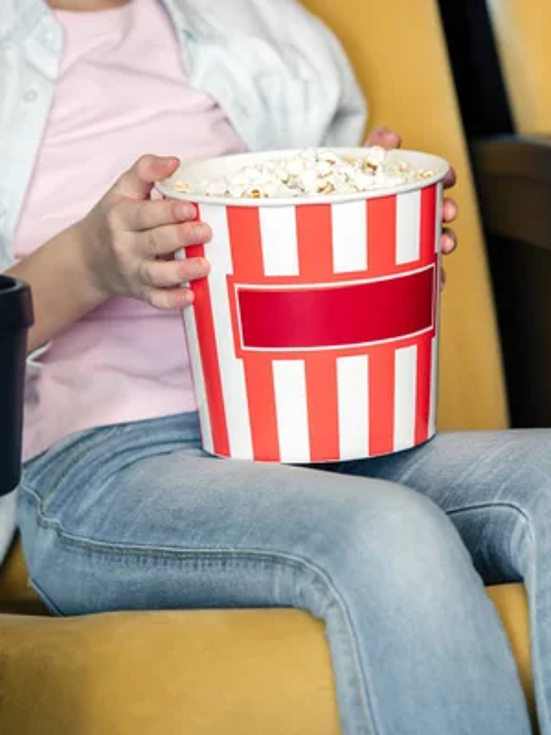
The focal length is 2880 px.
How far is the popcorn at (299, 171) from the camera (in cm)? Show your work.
Opposite edges: (160, 186), (433, 167)
True size ≈ 16.7 cm
Size in the image = sqrt((433 - 160)^2 + (186 - 167)^2) = 274 px
Distance = focal length * true size / size in the image = 2880 * 16.7 / 274 = 175.5 cm
